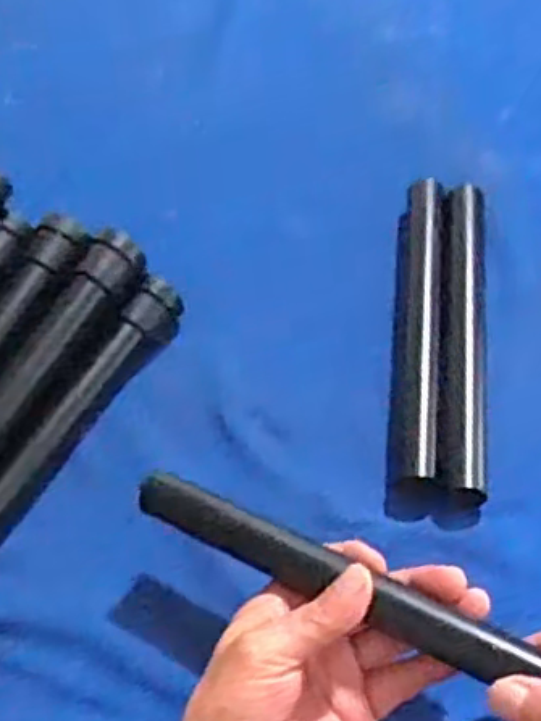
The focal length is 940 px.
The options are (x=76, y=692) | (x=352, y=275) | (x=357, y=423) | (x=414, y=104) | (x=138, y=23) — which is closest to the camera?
(x=76, y=692)

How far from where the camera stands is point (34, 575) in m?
0.505

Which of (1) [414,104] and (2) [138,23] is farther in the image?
(2) [138,23]

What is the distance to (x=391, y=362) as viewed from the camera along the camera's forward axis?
55.3cm

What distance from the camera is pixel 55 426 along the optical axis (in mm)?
541

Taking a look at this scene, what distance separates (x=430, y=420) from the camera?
1.695 ft

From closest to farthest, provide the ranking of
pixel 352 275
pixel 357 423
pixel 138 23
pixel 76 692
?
pixel 76 692 < pixel 357 423 < pixel 352 275 < pixel 138 23

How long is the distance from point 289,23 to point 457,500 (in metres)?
0.403

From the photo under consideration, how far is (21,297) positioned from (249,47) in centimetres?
27.4

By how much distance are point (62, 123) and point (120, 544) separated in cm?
31.8

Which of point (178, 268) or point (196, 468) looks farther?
point (178, 268)

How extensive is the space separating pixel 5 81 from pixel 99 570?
0.390 metres

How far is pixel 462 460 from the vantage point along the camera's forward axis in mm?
497

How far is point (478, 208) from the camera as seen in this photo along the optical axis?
60.3 centimetres

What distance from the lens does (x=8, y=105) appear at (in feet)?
2.312

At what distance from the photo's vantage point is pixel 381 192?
0.624 m

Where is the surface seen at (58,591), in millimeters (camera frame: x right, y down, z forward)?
(-114, 124, 499)

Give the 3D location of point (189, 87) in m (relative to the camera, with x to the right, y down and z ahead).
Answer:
(-0.056, -0.188, 0.693)

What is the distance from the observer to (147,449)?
54.5 centimetres

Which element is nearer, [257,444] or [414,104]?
[257,444]

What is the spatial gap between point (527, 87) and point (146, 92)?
26.4cm

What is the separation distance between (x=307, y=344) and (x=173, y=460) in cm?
10.6

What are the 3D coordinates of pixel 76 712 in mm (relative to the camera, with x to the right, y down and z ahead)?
(-99, 179, 464)
